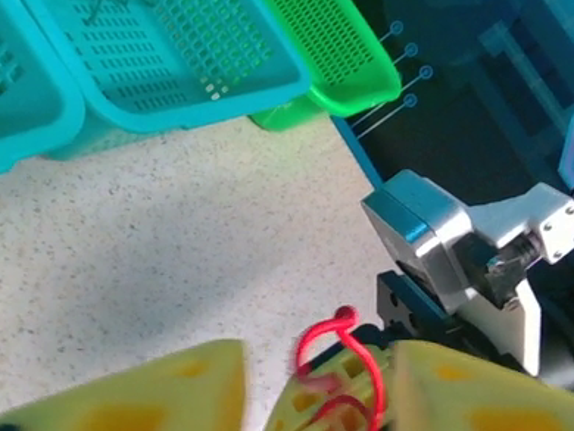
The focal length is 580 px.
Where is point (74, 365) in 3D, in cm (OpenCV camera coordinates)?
(-12.7, 8.9, 35.8)

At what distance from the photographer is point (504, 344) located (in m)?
0.22

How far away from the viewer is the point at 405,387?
3.23 inches

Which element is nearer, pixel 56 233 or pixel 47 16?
pixel 47 16

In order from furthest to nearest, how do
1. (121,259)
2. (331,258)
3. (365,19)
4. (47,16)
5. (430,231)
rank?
(365,19)
(331,258)
(121,259)
(47,16)
(430,231)

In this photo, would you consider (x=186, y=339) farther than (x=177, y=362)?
Yes

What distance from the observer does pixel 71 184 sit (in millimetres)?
417

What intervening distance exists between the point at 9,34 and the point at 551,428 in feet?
1.08

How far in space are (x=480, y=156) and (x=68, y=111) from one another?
0.56 m

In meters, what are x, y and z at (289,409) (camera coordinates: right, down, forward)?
(0.001, 0.075, 0.230)

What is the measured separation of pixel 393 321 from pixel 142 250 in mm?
236

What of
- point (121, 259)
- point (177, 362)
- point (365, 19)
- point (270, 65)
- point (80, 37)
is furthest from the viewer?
point (365, 19)

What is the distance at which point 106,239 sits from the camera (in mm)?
417

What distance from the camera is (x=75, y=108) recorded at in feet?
1.02

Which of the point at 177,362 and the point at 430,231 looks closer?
the point at 177,362

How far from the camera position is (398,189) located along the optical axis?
0.21 metres

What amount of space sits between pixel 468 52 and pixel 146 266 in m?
0.50

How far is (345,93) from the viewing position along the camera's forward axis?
0.72 meters

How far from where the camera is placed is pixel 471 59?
0.70m

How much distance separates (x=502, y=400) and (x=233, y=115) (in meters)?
0.36

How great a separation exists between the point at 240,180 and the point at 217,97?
8.6cm

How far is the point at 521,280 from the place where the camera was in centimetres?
19.4

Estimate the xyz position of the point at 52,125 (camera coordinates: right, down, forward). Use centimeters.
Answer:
(-11.9, -4.6, 29.3)
